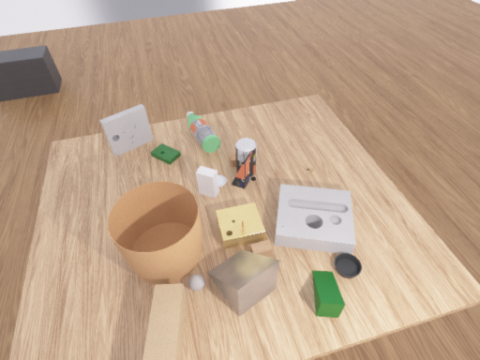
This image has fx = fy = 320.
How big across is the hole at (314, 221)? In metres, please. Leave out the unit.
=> 0.048
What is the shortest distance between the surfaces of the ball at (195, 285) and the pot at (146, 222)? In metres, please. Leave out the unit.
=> 0.018
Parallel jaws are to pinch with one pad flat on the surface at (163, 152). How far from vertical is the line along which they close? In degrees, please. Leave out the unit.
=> 3
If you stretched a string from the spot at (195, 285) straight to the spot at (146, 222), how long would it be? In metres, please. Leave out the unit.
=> 0.246
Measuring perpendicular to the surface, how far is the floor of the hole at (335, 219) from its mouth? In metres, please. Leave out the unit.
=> 0.012
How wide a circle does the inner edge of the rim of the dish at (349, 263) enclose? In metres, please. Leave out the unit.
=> 0.062
